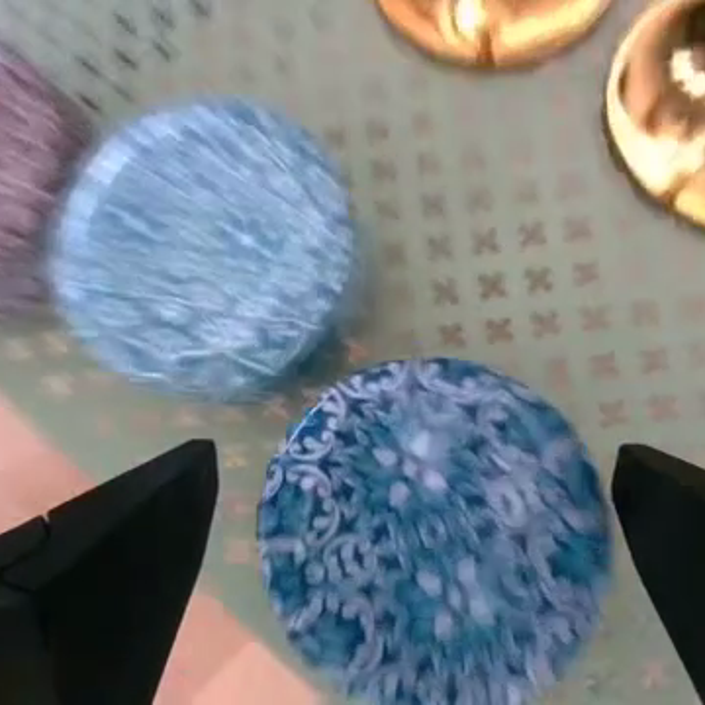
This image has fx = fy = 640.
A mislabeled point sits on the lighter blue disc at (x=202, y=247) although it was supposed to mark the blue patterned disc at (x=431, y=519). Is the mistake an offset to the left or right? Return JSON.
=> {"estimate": "left"}
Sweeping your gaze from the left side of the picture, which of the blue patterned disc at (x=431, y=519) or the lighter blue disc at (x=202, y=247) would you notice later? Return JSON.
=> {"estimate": "the blue patterned disc"}
